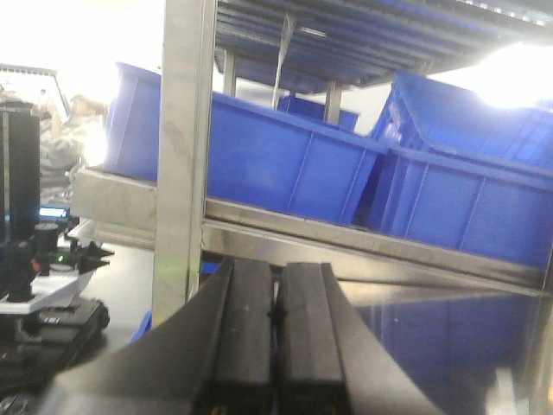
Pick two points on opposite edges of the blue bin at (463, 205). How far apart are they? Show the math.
Actual size: about 14.4 cm
Endpoints: (454, 248), (473, 163)
Size in pixels = sqrt((473 - 454)^2 + (248 - 163)^2) = 87 px
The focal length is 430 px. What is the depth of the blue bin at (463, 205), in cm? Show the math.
Depth = focal length * actual size / size in pixels = 430 * 14.4 / 87 = 71.2 cm
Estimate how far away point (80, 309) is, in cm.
166.3
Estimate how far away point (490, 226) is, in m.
0.71
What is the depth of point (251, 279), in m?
0.11
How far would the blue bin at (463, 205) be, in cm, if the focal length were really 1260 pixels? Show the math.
Depth = focal length * actual size / size in pixels = 1260 * 14.4 / 87 = 208.6 cm
